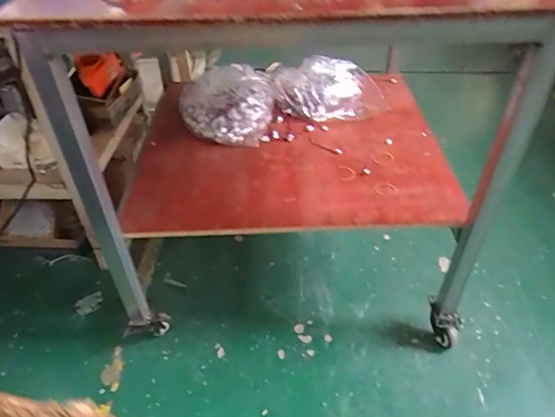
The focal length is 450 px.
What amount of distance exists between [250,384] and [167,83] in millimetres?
922

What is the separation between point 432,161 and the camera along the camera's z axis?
3.514ft

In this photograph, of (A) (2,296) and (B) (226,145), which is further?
(A) (2,296)

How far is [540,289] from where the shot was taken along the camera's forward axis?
1.312 m

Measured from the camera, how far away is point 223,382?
1.050m

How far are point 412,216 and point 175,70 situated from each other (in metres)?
1.054

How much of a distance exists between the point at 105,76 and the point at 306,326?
901 millimetres

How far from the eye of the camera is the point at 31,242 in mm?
1337

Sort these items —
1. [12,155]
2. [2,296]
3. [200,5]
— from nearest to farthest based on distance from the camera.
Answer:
[200,5] < [12,155] < [2,296]

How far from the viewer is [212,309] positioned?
3.961ft

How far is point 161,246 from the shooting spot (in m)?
1.376

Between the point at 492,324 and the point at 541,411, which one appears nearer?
the point at 541,411

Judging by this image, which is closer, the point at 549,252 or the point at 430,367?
the point at 430,367

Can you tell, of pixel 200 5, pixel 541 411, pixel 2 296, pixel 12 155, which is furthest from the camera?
pixel 2 296

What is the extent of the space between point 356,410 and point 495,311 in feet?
1.571

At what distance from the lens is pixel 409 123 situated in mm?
1181

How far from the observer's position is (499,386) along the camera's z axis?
1034 mm

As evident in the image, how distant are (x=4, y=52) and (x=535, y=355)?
1.701 metres

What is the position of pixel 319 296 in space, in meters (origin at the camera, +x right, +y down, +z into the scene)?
(0.114, 0.241, 1.217)

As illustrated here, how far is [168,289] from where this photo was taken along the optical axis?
1.271 metres

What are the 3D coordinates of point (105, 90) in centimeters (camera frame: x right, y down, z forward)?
(-49.1, -33.7, 127.5)

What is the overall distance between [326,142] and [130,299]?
60.2 centimetres

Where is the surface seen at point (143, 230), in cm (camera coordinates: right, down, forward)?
(-27.7, 4.5, 92.6)
